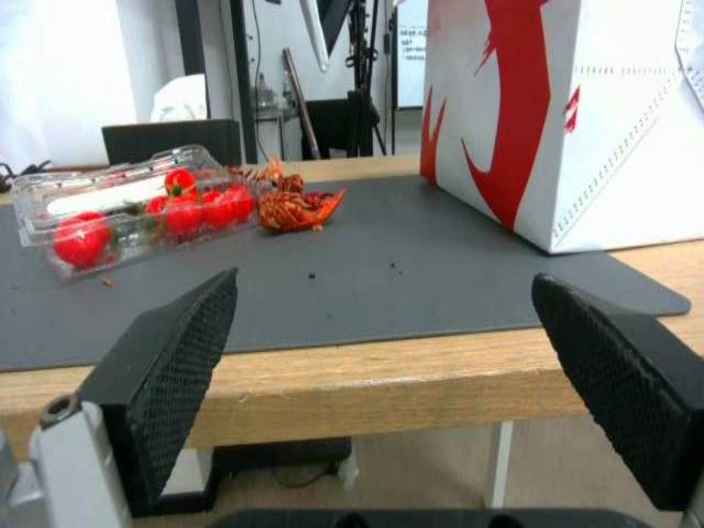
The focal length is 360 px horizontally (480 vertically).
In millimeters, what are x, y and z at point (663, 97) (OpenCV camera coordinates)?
(223, -90, 254)

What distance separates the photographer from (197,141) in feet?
2.251

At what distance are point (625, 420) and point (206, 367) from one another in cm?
10.6

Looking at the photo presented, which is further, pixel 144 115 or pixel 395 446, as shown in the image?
pixel 395 446

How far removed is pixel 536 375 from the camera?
166 millimetres

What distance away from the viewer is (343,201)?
1.480 feet

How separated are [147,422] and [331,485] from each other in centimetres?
113.3

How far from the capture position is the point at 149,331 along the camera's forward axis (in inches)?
3.44

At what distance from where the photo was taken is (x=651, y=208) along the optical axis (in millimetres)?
270

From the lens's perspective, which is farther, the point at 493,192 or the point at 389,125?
the point at 389,125

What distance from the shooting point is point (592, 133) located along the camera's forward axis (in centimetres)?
24.7

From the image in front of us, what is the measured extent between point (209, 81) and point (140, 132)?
1.241 ft

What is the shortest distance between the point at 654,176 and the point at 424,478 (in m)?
0.993

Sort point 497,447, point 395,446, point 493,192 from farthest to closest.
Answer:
point 395,446 > point 497,447 > point 493,192

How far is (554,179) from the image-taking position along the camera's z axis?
10.02 inches

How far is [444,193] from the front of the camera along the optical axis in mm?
456

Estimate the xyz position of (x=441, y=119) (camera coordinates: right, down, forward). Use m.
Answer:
(0.104, -0.127, 0.415)

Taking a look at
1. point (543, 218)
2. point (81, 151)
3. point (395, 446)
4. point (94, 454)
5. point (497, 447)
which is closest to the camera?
point (94, 454)

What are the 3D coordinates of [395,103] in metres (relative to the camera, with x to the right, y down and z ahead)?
(0.296, -0.844, 2.473)

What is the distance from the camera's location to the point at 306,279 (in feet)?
0.852

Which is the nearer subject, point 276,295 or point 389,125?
point 276,295

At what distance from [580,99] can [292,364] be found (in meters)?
0.229

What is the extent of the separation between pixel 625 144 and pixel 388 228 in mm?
192
